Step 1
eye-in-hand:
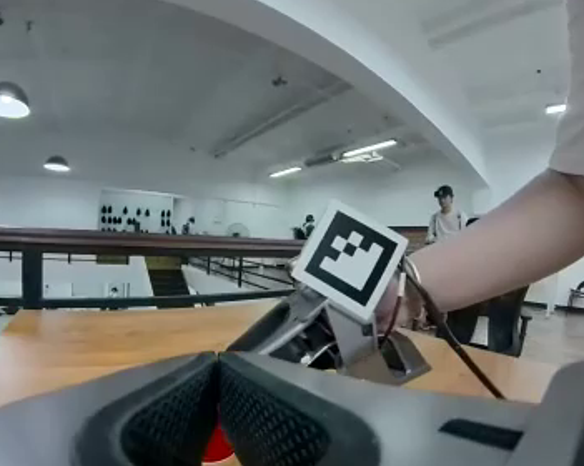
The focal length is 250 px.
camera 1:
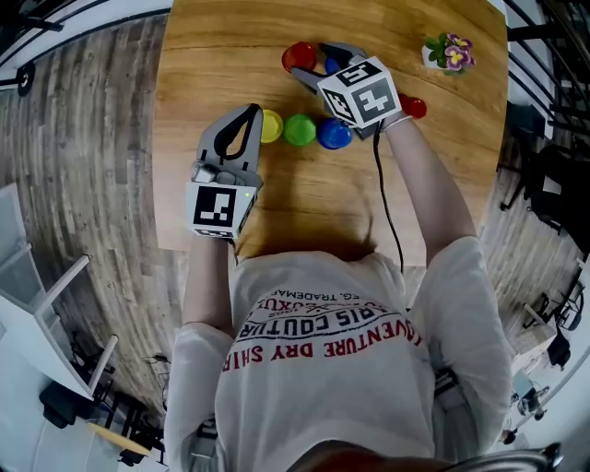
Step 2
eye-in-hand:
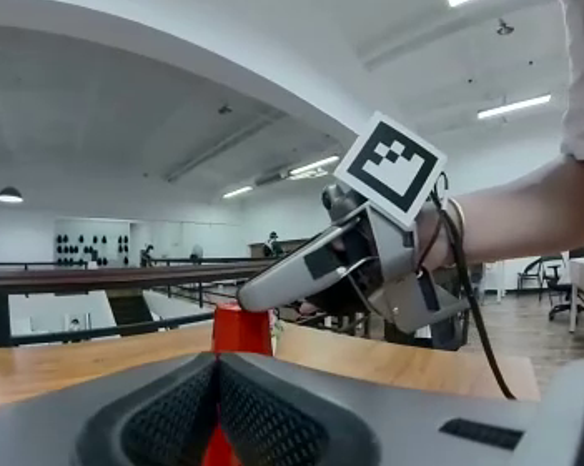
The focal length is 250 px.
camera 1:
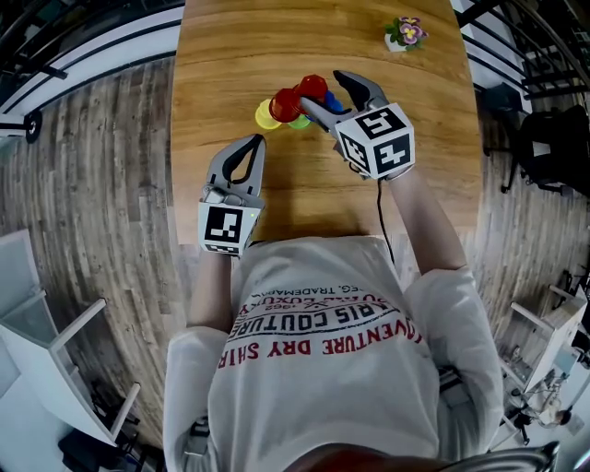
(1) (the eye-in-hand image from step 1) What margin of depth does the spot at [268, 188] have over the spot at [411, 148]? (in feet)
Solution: 3.5ft.
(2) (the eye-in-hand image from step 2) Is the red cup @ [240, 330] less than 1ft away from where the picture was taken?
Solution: Yes.
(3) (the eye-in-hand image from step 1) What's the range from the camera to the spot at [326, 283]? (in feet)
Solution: 0.6ft.
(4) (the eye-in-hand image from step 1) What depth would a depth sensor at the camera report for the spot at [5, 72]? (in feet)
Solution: 5.6ft.
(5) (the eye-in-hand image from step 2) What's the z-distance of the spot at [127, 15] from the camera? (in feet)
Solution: 2.5ft.
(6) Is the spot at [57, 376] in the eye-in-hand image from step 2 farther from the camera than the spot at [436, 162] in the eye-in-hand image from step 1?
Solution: No.
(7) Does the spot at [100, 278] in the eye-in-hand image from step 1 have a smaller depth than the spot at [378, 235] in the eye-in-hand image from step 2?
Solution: No.
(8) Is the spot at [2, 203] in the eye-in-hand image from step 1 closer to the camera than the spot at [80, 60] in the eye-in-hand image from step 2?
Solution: No.
